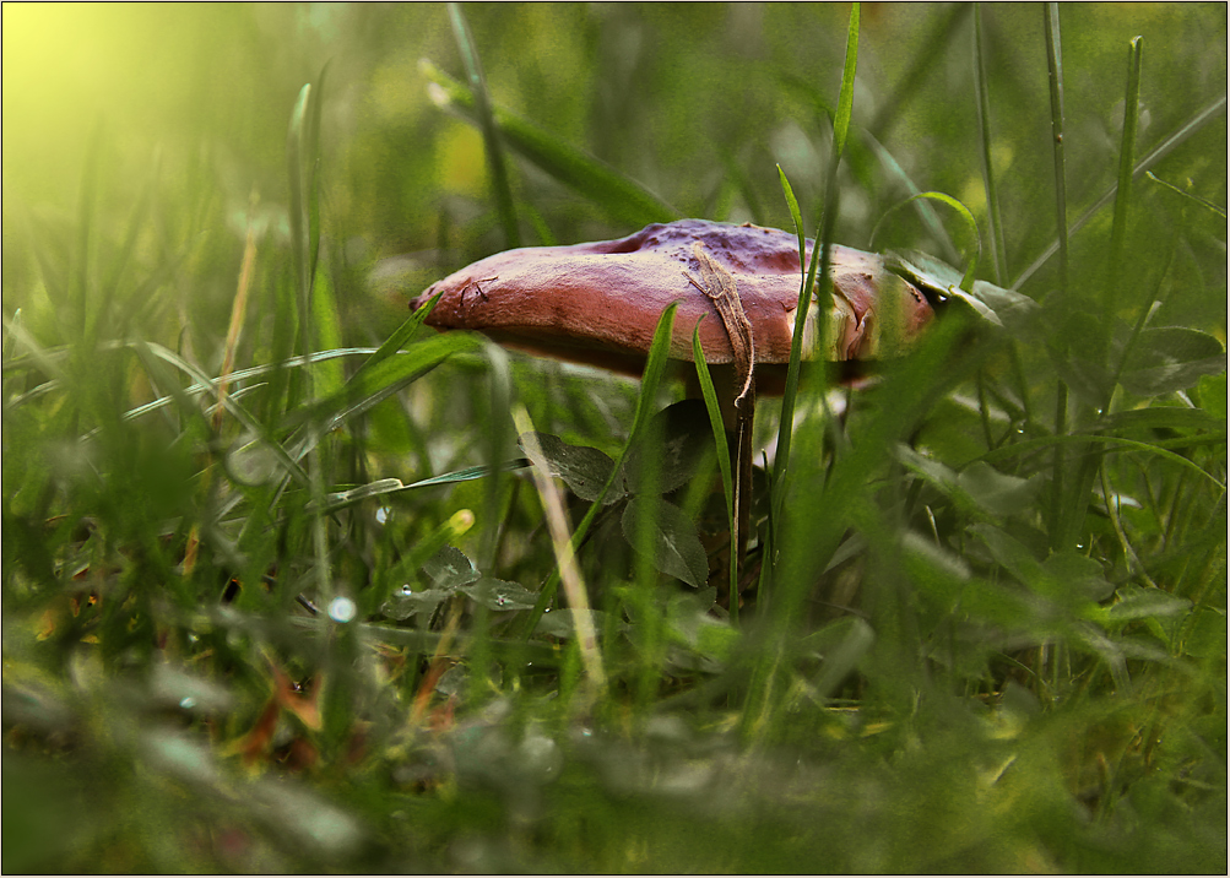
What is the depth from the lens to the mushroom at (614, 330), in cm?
56.7
